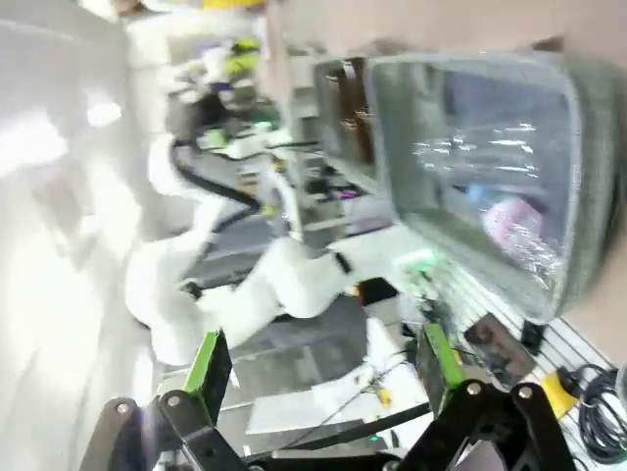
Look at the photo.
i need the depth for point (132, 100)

4.33 m

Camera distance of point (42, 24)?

1.97 m

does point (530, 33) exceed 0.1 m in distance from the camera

Yes

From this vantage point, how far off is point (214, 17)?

4.27 m

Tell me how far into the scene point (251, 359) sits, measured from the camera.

4.18 m

